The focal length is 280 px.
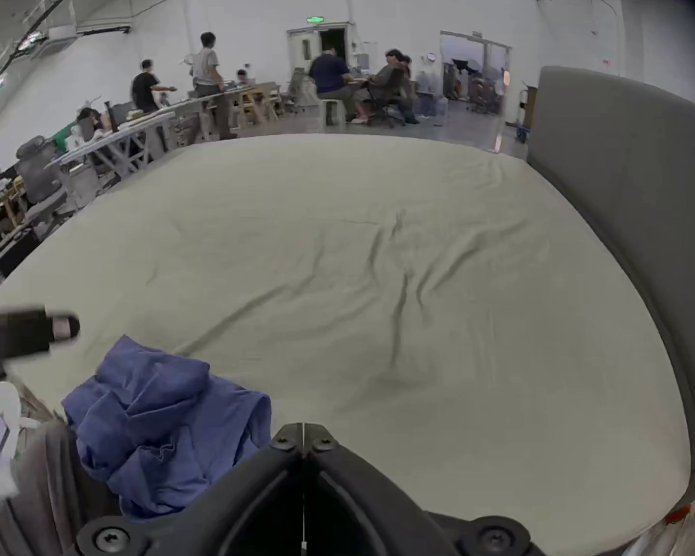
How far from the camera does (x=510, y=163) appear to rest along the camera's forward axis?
1050mm

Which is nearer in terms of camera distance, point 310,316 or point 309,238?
point 310,316

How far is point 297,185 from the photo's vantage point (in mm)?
744

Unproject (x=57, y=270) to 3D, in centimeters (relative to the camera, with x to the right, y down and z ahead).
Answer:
(-80.9, -4.7, 48.7)

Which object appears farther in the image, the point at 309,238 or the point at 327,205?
the point at 327,205

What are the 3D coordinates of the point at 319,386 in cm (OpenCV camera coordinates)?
(-3.0, 12.5, 30.4)

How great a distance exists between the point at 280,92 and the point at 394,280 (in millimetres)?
6136

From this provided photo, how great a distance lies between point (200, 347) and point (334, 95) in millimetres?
4037

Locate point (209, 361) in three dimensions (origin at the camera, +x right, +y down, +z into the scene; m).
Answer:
(-0.179, 0.109, 0.320)

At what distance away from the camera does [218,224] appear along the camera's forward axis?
590mm

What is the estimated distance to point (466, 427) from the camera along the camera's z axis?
26.9 centimetres

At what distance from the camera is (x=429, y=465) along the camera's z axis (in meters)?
0.238

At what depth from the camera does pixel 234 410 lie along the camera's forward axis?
9.90 inches

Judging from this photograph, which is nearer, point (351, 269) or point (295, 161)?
point (351, 269)

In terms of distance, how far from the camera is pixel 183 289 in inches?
16.66

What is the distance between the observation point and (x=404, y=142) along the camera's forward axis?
116.8 cm

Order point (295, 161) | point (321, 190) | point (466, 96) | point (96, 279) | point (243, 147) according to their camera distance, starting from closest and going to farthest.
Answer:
1. point (96, 279)
2. point (321, 190)
3. point (295, 161)
4. point (243, 147)
5. point (466, 96)

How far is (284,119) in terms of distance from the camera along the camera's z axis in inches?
183.92

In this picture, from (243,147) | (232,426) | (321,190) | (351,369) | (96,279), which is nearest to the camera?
(232,426)

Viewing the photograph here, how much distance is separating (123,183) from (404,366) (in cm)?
142.1

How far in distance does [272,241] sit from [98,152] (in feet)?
4.685

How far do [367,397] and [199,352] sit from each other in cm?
23.0

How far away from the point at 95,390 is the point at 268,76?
296.43 inches
